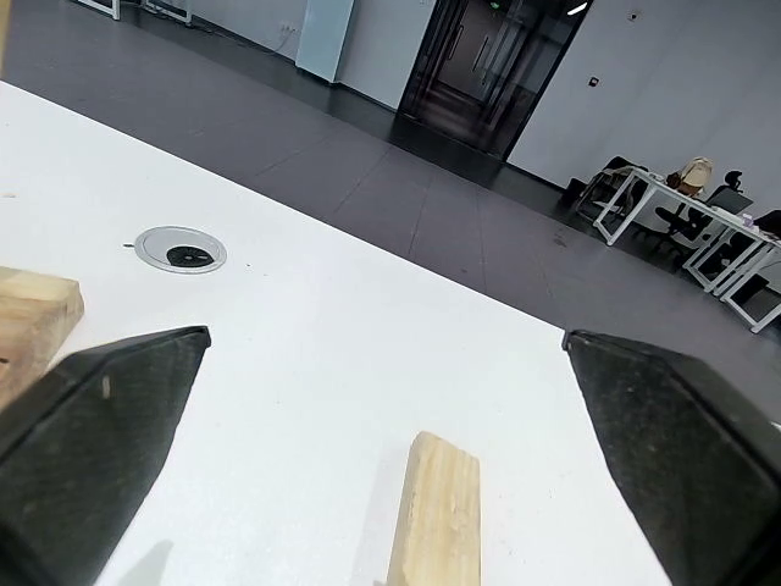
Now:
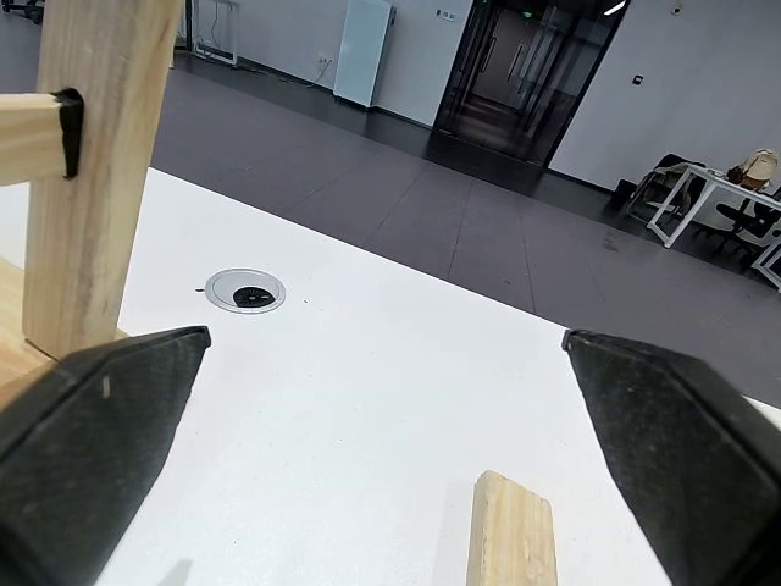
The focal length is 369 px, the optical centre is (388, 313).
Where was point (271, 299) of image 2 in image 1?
[210, 260]
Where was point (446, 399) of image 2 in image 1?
[388, 367]
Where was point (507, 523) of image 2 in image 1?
[437, 478]
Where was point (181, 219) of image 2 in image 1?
[112, 171]
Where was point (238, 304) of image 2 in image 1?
[172, 263]
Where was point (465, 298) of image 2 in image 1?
[415, 273]
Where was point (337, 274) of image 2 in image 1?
[284, 241]
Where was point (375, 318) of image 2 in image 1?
[321, 286]
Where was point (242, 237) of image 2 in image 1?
[181, 195]
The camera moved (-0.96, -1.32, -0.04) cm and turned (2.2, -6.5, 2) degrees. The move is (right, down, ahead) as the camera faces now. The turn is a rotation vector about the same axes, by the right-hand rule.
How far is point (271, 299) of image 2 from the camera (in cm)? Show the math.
Same point in image 1: (210, 260)
Lens distortion: small
Without the rotation = (210, 260) rotated by (-2.2, 6.5, -2) degrees = (258, 282)
Disparity in y = 282 − 299 = -17 px
Pixels from centre = 282 − 313 = -31 px
Depth = (focal length × move down − pixels from centre × move ahead) ÷ disparity = (369 × (-1.32) − (-31) × (-0.04)) ÷ (-17) = (-487.08 − 1.24) ÷ (-17) = -488.32 ÷ (-17) = 28.7 cm
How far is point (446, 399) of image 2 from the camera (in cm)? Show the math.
Same point in image 1: (388, 367)
Lens distortion: small
Without the rotation = (388, 367) rotated by (-2.2, 6.5, -2) degrees = (432, 381)
Disparity in y = 381 − 399 = -18 px
Pixels from centre = 381 − 313 = 68 px
Depth = (focal length × move down − pixels from centre × move ahead) ÷ disparity = (369 × (-1.32) − 68 × (-0.04)) ÷ (-18) = (-487.08 − (-2.72)) ÷ (-18) = -484.36 ÷ (-18) = 26.9 cm
